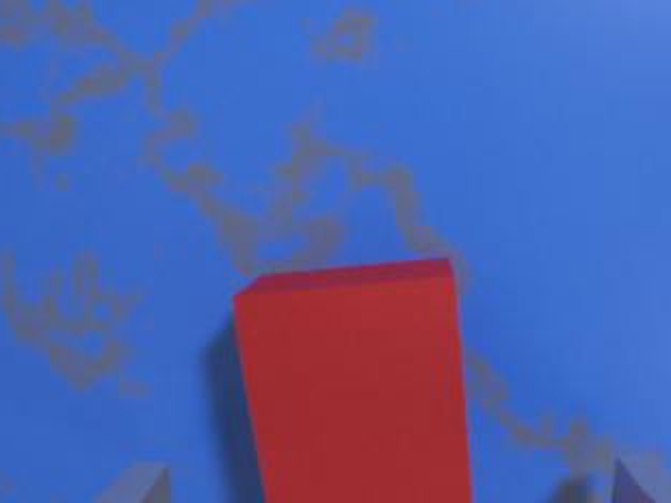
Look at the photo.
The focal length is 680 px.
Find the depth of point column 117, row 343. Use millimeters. 169 mm.
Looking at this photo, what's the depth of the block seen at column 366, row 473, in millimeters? 137 mm.
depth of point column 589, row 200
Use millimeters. 150 mm.
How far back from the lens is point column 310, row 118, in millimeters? 155 mm.
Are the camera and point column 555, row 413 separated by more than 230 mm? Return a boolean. False
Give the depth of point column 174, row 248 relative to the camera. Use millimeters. 163 mm.
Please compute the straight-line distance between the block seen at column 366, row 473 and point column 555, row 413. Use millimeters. 53 mm.
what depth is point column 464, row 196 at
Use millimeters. 153 mm.
